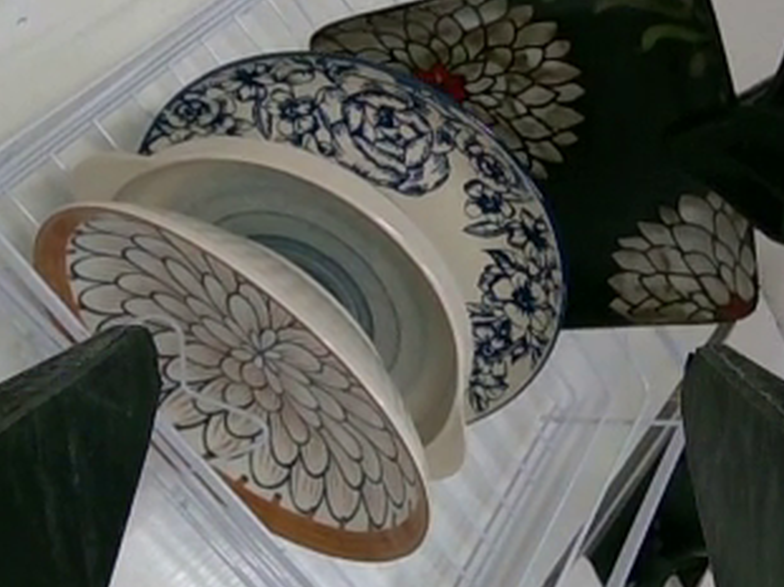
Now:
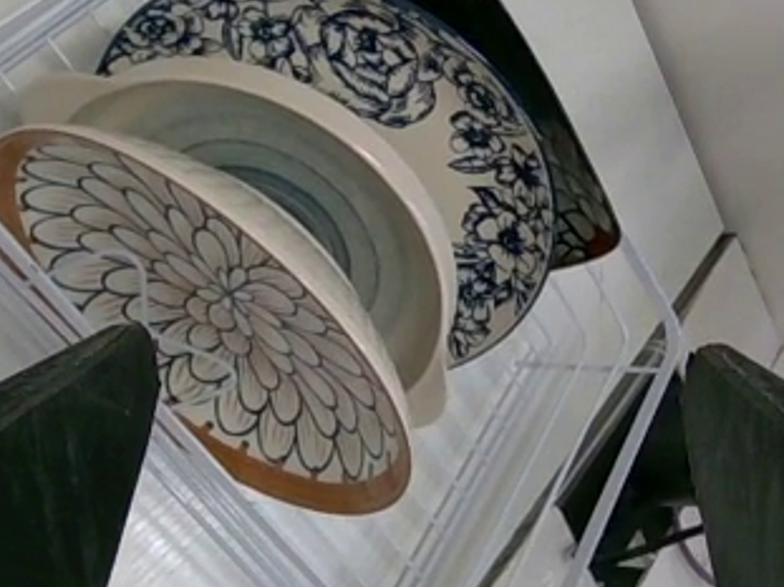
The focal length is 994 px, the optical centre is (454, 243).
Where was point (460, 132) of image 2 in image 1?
[473, 199]
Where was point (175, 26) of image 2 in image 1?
[209, 108]
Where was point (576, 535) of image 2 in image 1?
[602, 582]
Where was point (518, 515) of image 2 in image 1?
[546, 565]
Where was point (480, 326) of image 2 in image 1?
[498, 381]
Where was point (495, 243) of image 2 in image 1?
[510, 301]
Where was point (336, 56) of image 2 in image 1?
[357, 132]
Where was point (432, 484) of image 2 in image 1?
[460, 537]
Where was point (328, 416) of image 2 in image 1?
[354, 468]
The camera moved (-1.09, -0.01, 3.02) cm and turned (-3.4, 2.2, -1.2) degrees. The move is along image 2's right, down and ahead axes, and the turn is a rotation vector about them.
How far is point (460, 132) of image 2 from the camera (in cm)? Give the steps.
In image 1: (473, 199)
Lens distortion: small
With the camera's turn undone = (473, 199) rotated by (3.4, -2.2, 1.2) degrees = (436, 140)
Parallax in x = 436 - 460 = -24 px
Pixels from centre = 436 - 454 = -18 px
Depth = (focal length * move right - pixels from centre * move ahead) / parallax = (994 * (-1.09) - (-18) * 3.02) / (-24) = (-1083.46 - (-54.36)) / (-24) = -1029.1 / (-24) = 42.9 cm
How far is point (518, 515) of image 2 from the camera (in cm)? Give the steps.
In image 1: (546, 565)
Lens distortion: small
With the camera's turn undone = (546, 565) rotated by (3.4, -2.2, 1.2) degrees = (500, 502)
Parallax in x = 500 - 518 = -18 px
Pixels from centre = 500 - 454 = 46 px
Depth = (focal length * move right - pixels from centre * move ahead) / parallax = (994 * (-1.09) - 46 * 3.02) / (-18) = (-1083.46 - 138.92) / (-18) = -1222.38 / (-18) = 67.9 cm
